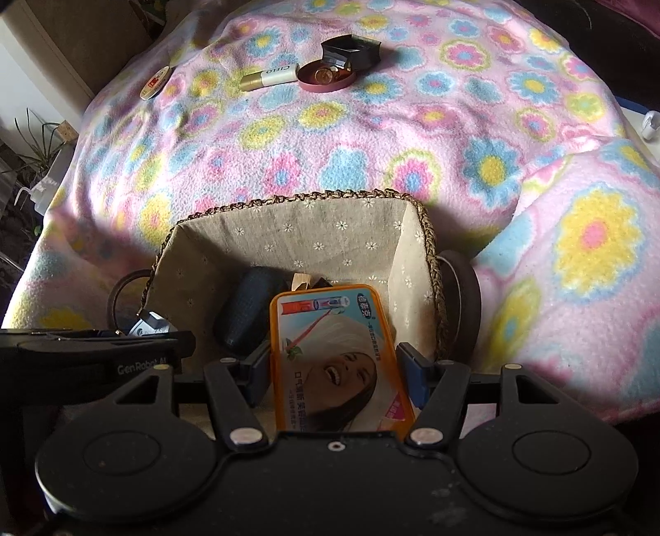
distance from pixel (101,216) to the orange tin seen at (334,354) is roughly 39 cm
The orange tin seen at (334,354) lies at roughly 12 cm from the camera.
From the camera's viewpoint, the farther of pixel (546,137) and pixel (90,379) is pixel (546,137).
From the viewpoint of this photo, pixel (378,446) is 5 cm away.
In this image, the depth of pixel (101,216) is roughly 32 cm.
The distance of pixel (537,160) from pixel (319,330) is about 23 cm.
The estimated distance from pixel (536,65) to pixel (546,137) is 15 cm.
